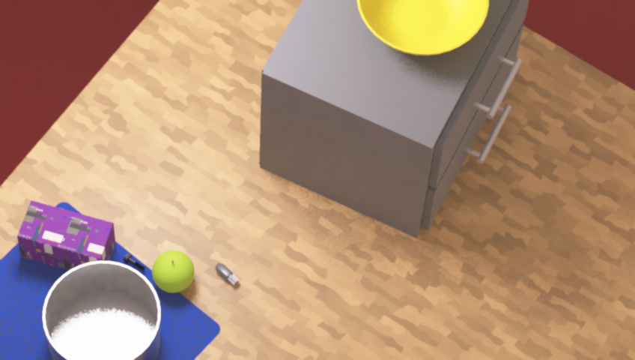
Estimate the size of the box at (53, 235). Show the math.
True size ≈ 14.1 cm
Edges: (21, 227), (112, 252)
Size in pixels = √((112 − 21)² + (252 − 227)²) = 94 px
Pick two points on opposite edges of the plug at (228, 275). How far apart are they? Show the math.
True size ≈ 4.1 cm
Edges: (216, 265), (236, 282)
Size in pixels = √((236 − 216)² + (282 − 265)²) = 26 px
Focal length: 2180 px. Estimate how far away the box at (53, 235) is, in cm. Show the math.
Depth = focal length × true size ÷ size in pixels = 2180 × 14.1 ÷ 94 = 327.0 cm
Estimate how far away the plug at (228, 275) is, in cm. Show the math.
Depth = focal length × true size ÷ size in pixels = 2180 × 4.1 ÷ 26 = 343.8 cm
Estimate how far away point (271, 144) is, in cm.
329.8
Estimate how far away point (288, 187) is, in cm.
336.7
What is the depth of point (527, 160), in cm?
340.5
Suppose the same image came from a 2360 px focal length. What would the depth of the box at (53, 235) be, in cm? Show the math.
Depth = focal length × true size ÷ size in pixels = 2360 × 14.1 ÷ 94 = 354.0 cm
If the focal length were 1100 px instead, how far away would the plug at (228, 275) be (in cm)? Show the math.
Depth = focal length × true size ÷ size in pixels = 1100 × 4.1 ÷ 26 = 173.5 cm
